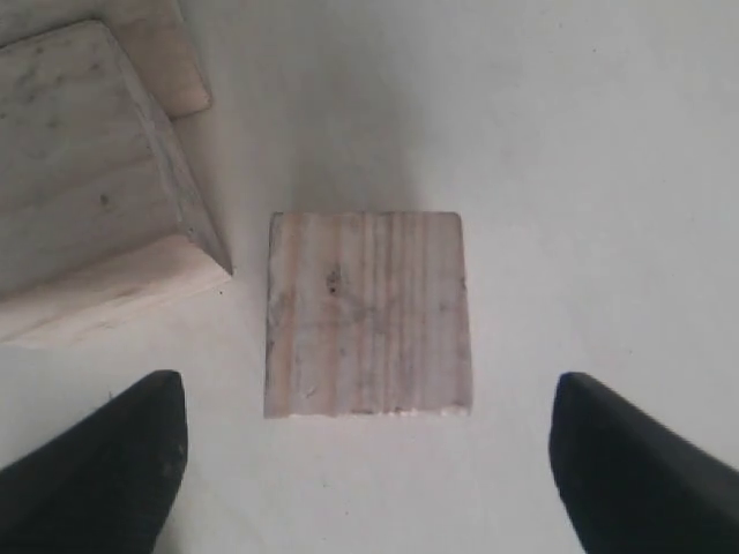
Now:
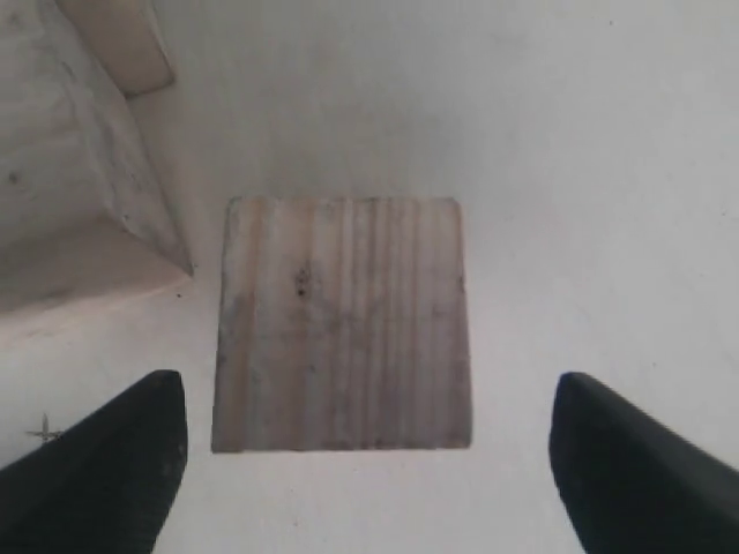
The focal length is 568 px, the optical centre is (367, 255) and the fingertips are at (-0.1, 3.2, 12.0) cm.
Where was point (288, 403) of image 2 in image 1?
[324, 377]
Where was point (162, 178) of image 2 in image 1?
[203, 191]
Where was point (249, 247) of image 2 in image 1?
[290, 253]
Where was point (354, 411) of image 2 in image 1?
[377, 385]
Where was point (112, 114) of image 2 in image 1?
[167, 140]
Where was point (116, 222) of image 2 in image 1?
[184, 234]
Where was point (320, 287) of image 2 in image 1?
[348, 286]
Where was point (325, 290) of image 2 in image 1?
[351, 288]
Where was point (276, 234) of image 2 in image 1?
[311, 242]
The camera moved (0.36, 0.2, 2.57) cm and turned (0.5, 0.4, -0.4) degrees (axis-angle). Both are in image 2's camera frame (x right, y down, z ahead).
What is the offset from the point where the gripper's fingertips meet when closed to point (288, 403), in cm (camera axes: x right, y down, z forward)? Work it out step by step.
Same point in image 1: (324, 377)
Lens distortion: small
Without the rotation = (324, 377) rotated by (-0.5, -0.4, 0.4) degrees = (319, 382)
Disparity in x = 319 - 288 = 31 px
Pixels from centre = 319 - 367 = -48 px
Depth = (focal length * move right - pixels from centre * move ahead) / disparity = (568 * 0.36 - (-48) * 2.57) / 31 = (204.48 - (-123.36)) / 31 = 327.84 / 31 = 10.6 cm
Right of the camera = (x - centre x) * depth / focal length = (288 - 367) * 10.6 / 568 = -1.5 cm
Down from the camera = (y - centre y) * depth / focal length = (403 - 255) * 10.6 / 568 = 2.8 cm
From the fingertips = (right, down, depth) - fingertips = (-1.5, 2.8, 10.6) - (-0.1, 3.2, 12.0) = (-1.4, -0.4, -1.4) cm
If I closed now, would that point be between the fingertips? yes
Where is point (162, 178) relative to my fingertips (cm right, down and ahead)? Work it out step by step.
Same point in image 1: (203, 191)
Lens distortion: small
Without the rotation = (203, 191) rotated by (-0.5, -0.4, 0.4) degrees = (199, 195)
Disparity in x = 199 - 162 = 37 px
Pixels from centre = 199 - 367 = -168 px
Depth = (focal length * move right - pixels from centre * move ahead) / disparity = (568 * 0.36 - (-168) * 2.57) / 37 = (204.48 - (-431.76)) / 37 = 636.24 / 37 = 17.2 cm
Right of the camera = (x - centre x) * depth / focal length = (162 - 367) * 17.2 / 568 = -6.2 cm
Down from the camera = (y - centre y) * depth / focal length = (178 - 255) * 17.2 / 568 = -2.3 cm
From the fingertips = (right, down, depth) - fingertips = (-6.2, -2.3, 17.2) - (-0.1, 3.2, 12.0) = (-6.1, -5.5, 5.2) cm
If I closed now, would that point be between the fingertips? no
